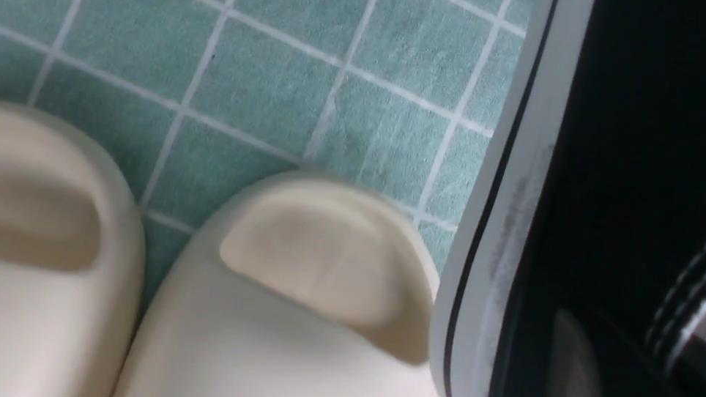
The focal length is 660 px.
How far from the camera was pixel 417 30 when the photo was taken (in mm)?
249

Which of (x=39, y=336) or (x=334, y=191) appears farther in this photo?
(x=334, y=191)

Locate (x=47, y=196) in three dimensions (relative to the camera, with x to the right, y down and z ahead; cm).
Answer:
(-10.0, -0.1, 21.5)

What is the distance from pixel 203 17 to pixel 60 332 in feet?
0.383

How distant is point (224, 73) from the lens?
0.777 ft

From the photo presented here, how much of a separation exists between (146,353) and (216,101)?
9.1 centimetres

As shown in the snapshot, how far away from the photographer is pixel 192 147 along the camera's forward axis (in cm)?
23.7

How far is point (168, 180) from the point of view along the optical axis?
237 millimetres

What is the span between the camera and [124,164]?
0.234 m

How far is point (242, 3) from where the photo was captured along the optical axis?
23.6 centimetres

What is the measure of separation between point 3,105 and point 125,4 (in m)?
0.054

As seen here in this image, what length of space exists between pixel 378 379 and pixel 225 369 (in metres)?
0.048

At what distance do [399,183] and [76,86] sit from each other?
0.398 ft

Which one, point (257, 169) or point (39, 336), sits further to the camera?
point (257, 169)

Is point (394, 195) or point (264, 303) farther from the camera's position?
point (394, 195)

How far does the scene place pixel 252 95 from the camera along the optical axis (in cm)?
23.9

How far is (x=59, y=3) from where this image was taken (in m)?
0.226

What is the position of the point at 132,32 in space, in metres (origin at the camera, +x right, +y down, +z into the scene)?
(-0.078, -0.059, 0.231)

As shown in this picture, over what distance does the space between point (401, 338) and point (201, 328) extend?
0.241ft

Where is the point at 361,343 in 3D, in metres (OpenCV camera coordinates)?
(0.003, 0.045, 0.206)

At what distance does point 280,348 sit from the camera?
194 mm
